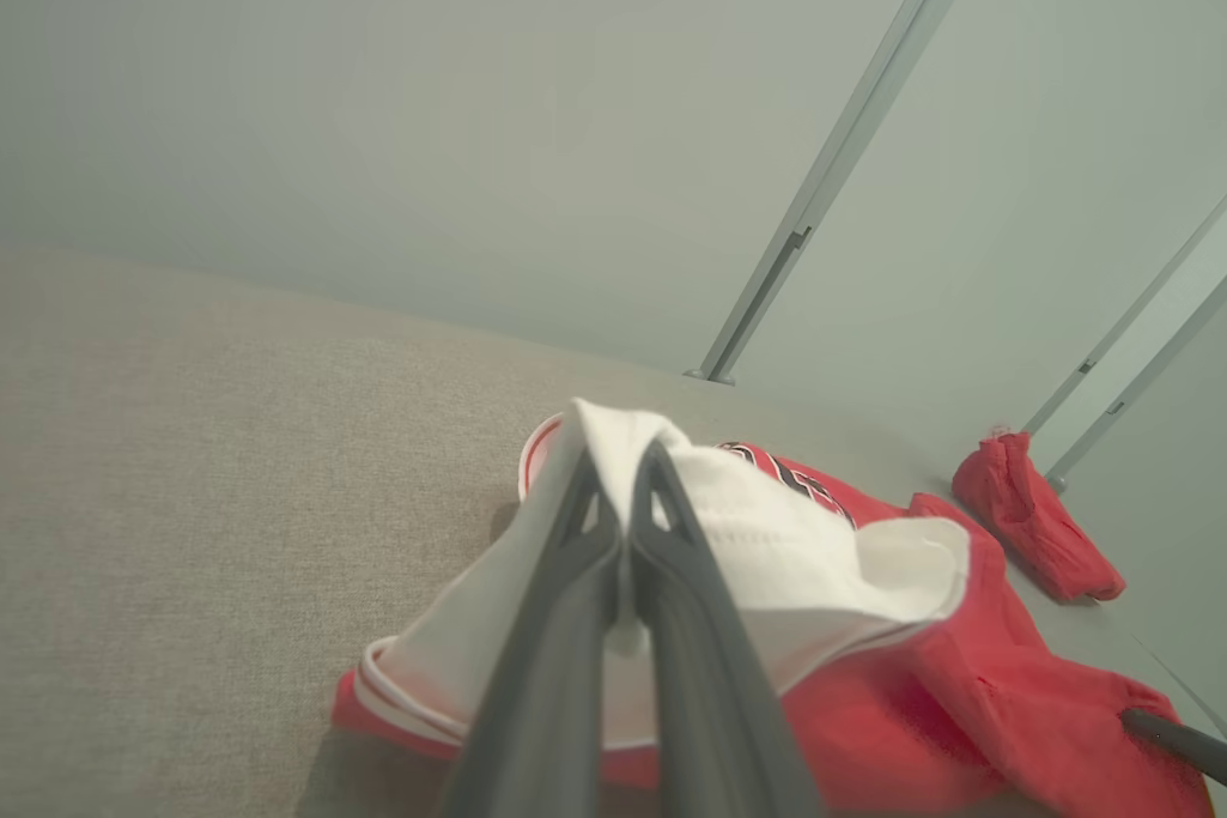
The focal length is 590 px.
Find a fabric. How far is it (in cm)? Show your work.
Pixel: (1002, 486)
Endpoints: (979, 445), (1078, 596)
Apparent size = √((1078 - 979)² + (596 - 445)²) = 181 px
Real size ≈ 14.4 cm
Depth = focal length · real size / apparent size = 590 · 14.4 / 181 = 46.9 cm
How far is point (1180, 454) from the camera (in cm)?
113.6
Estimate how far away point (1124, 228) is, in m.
1.075
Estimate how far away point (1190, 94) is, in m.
0.929
